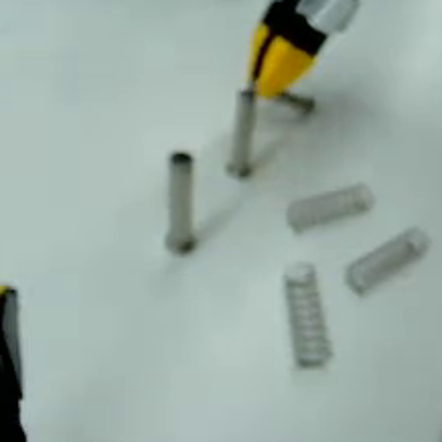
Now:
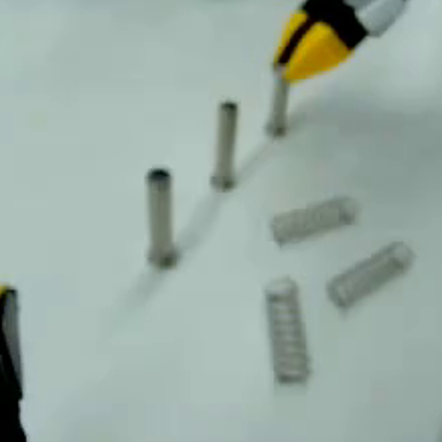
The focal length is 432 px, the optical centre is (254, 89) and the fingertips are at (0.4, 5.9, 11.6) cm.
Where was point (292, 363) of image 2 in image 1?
[312, 347]
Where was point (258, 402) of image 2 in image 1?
[276, 387]
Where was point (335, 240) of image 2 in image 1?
[352, 227]
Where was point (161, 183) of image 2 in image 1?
[183, 166]
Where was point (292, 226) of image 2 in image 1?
[309, 212]
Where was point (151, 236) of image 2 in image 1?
[170, 221]
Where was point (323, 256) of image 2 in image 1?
[340, 242]
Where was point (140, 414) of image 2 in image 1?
[157, 401]
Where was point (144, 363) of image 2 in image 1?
[162, 349]
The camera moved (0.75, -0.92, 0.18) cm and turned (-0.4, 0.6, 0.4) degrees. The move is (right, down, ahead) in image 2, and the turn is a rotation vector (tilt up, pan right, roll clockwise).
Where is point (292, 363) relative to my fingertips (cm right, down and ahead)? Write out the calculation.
Match in image 1: (312, 347)
Lens distortion: too large to triangulate
Depth ≈ 16.4 cm
Right of the camera ≈ 1.7 cm
Down from the camera ≈ 12.2 cm
Offset = (right, down, depth) - fingertips = (1.7, 12.2, 16.4) - (0.4, 5.9, 11.6) = (1.3, 6.3, 4.8) cm
Between the fingers? no
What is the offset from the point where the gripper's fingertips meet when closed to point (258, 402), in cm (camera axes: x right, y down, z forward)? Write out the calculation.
Match in image 1: (276, 387)
Lens distortion: too large to triangulate
Depth ≈ 14.6 cm
Right of the camera ≈ 0.2 cm
Down from the camera ≈ 13.1 cm
Offset = (right, down, depth) - fingertips = (0.2, 13.1, 14.6) - (0.4, 5.9, 11.6) = (-0.2, 7.2, 3.0) cm
Between the fingers? no
